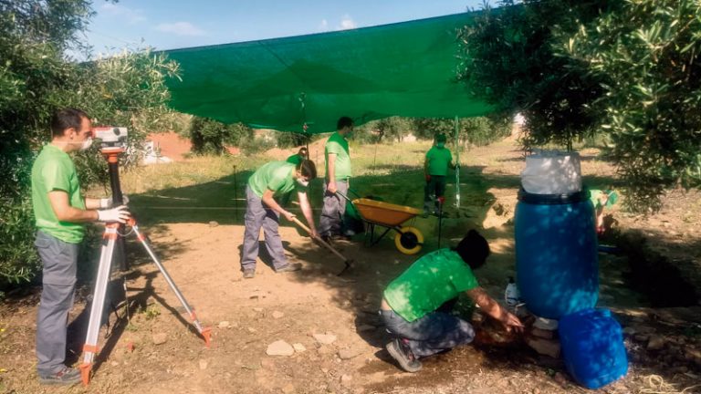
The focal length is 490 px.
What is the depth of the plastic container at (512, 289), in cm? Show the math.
Edge pixels: (510, 276), (520, 305)
True size ≈ 26.7 cm
Apparent size = √((520 - 510)² + (305 - 276)²) = 31 px
Depth = focal length · true size / apparent size = 490 · 26.7 / 31 = 422.0 cm
